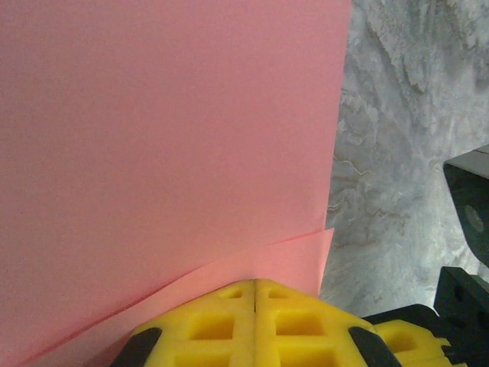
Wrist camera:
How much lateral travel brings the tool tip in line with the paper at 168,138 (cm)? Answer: 1.9 cm to the left.
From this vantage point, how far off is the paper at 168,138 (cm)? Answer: About 6.8 cm.
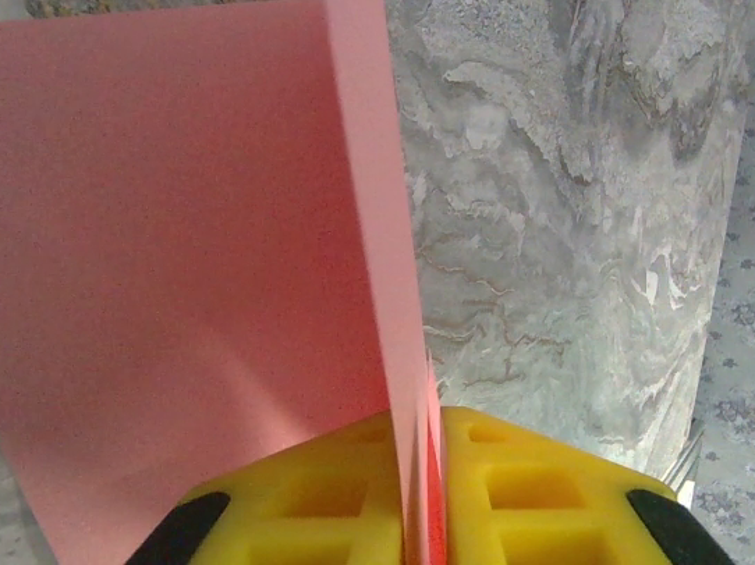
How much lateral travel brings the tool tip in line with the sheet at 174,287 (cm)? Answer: 4.5 cm to the left.
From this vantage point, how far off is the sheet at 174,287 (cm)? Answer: About 9.8 cm.
